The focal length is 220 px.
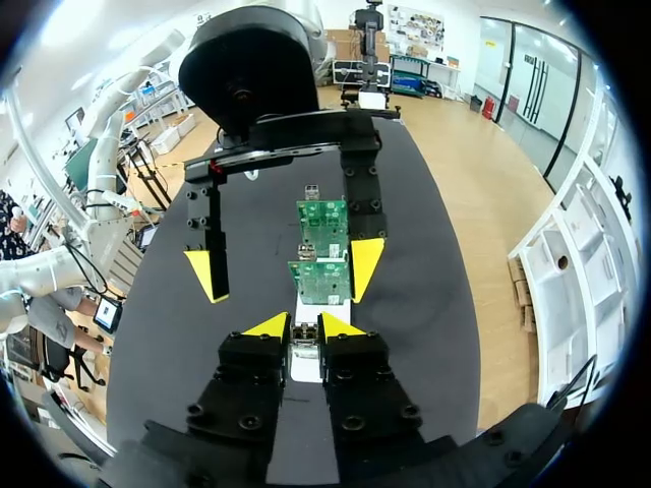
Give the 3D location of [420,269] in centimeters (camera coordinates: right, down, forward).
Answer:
(18.3, 5.5, 32.7)

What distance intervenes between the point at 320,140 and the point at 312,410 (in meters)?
0.306

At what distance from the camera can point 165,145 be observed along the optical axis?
2.310 meters

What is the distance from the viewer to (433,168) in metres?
1.598

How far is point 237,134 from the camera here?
12.8 cm

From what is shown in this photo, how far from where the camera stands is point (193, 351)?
27.4 centimetres

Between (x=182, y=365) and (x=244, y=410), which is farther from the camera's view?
(x=182, y=365)

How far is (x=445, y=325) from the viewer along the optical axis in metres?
0.265

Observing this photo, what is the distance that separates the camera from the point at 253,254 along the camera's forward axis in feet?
1.235

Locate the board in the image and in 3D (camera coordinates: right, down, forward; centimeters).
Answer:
(320,281), at (0.9, 4.6, 22.0)

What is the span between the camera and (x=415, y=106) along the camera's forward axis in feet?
8.027

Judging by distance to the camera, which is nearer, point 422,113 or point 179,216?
point 179,216

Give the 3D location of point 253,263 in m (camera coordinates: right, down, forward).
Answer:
(-0.101, 0.047, 0.364)

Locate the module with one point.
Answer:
(303, 336)

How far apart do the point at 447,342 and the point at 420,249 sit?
17.0 cm

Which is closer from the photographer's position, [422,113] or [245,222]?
[245,222]

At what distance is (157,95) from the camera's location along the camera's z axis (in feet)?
7.722

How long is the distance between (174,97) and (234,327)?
179.88 inches

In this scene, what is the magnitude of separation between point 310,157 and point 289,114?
17.32 inches
